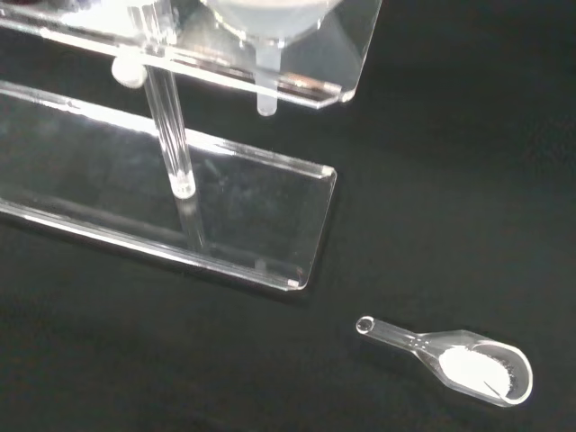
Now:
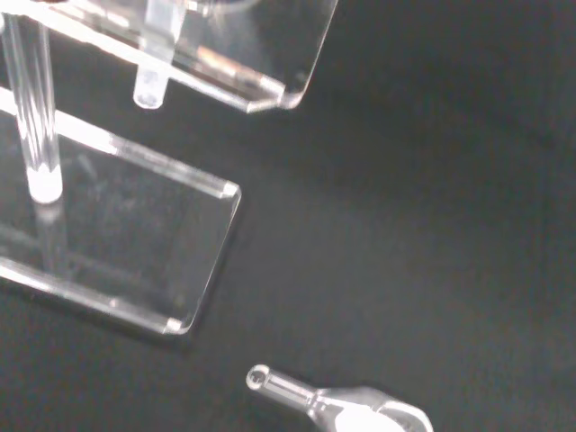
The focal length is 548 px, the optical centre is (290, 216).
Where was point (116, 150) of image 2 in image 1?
[232, 152]
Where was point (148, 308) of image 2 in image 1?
[270, 274]
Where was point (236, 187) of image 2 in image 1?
[331, 168]
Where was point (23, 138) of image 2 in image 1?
[164, 152]
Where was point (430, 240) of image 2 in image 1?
[517, 195]
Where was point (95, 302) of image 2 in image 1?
[231, 271]
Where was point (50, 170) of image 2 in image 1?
[185, 174]
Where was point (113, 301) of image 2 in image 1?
[245, 269]
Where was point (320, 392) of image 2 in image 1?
[421, 336]
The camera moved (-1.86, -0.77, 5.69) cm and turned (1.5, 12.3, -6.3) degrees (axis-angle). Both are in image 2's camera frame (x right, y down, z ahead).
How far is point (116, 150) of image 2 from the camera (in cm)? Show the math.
In image 1: (232, 152)
Lens distortion: small
With the camera's turn undone = (232, 152) rotated by (-1.5, -12.3, 6.3) degrees = (116, 151)
Disparity in y = 151 - 150 = 1 px, too small to triangulate
Estimated depth ~ 33.0 cm
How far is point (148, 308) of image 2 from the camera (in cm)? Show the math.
In image 1: (270, 274)
Lens distortion: small
With the camera's turn undone = (270, 274) rotated by (-1.5, -12.3, 6.3) degrees = (142, 281)
Disparity in y = 281 - 308 = -27 px
Pixels from centre = 281 - 216 = 65 px
Depth = (focal length * move down - pixels from centre * move ahead) / disparity = (548 * (-0.77) - 65 * 5.69) / (-27) = (-421.96 - 369.85) / (-27) = -791.81 / (-27) = 29.3 cm
